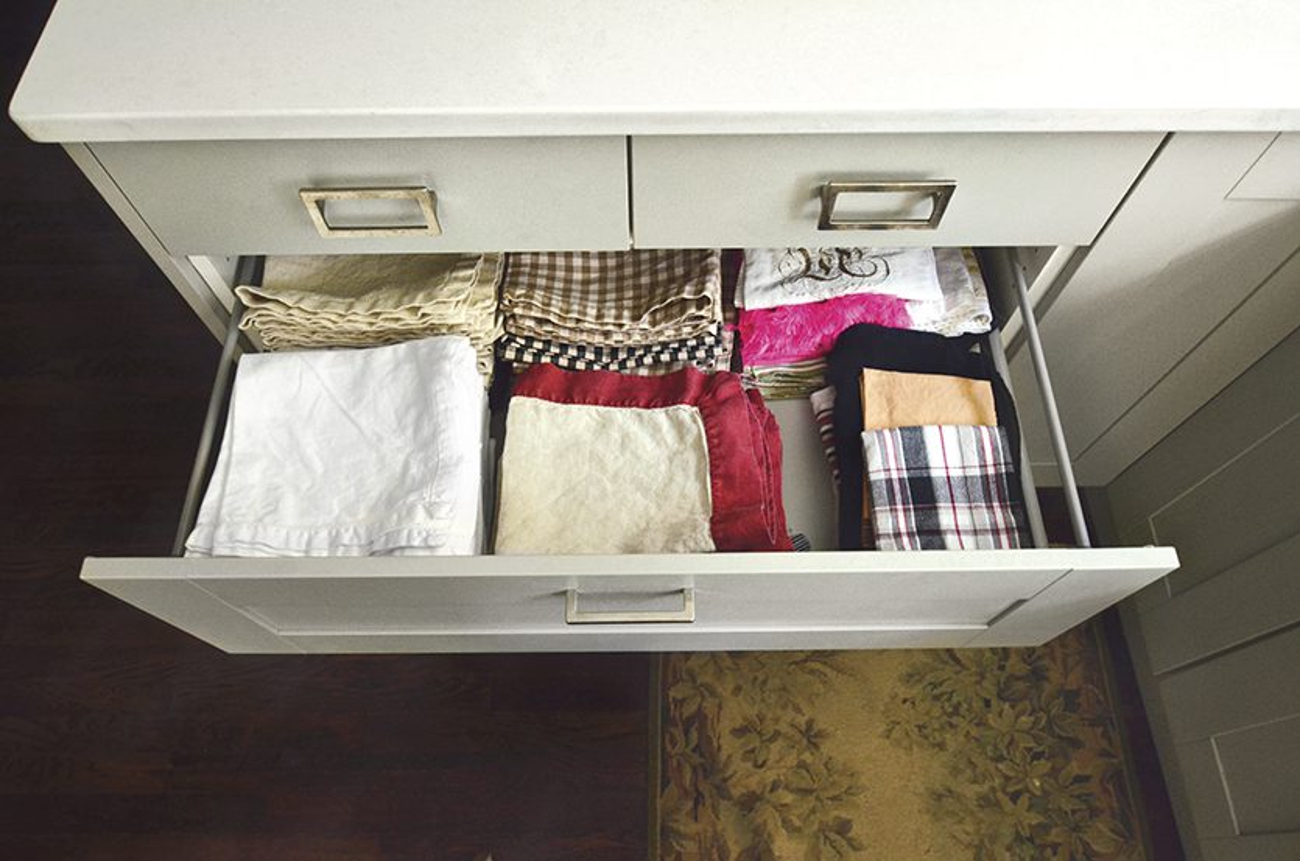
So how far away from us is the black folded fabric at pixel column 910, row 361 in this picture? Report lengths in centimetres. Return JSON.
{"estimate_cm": 109.7}

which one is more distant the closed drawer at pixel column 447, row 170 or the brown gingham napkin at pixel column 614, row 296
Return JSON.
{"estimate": "brown gingham napkin"}

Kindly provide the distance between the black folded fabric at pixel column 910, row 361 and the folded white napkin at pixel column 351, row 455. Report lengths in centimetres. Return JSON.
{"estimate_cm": 46.8}

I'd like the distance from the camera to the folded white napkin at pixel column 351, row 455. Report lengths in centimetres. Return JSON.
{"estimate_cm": 102.2}

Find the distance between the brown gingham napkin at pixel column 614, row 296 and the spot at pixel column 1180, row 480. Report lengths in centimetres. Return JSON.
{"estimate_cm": 57.5}

